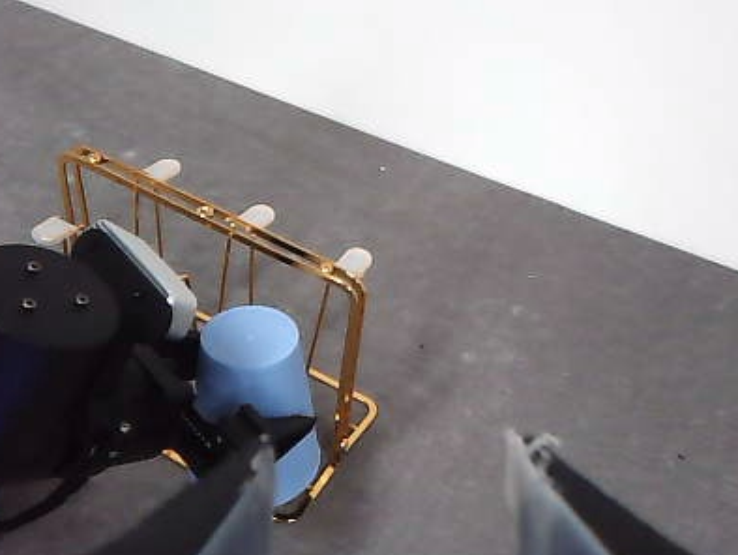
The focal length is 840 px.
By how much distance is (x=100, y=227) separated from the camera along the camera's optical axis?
388 millimetres

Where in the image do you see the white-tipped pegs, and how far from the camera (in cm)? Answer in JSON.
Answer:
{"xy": [255, 214], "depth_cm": 55.6}

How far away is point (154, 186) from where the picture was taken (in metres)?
0.531

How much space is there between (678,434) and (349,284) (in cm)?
33.6

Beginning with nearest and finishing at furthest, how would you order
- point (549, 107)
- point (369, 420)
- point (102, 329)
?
point (102, 329)
point (369, 420)
point (549, 107)

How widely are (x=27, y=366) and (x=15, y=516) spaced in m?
0.252

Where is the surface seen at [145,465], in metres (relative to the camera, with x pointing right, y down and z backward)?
(-0.152, 0.128, -0.579)

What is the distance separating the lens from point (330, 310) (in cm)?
72.1

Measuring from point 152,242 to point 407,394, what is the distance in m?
0.266

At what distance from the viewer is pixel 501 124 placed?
2.866 ft

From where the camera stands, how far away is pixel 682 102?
780 millimetres

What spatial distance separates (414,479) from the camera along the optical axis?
1.966ft

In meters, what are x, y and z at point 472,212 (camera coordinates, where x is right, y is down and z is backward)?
(0.106, -0.066, -0.855)

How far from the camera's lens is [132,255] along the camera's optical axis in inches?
14.88

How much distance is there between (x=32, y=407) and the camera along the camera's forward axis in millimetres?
332

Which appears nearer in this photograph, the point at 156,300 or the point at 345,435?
the point at 156,300

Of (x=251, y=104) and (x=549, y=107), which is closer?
(x=549, y=107)

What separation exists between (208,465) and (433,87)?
0.595 meters
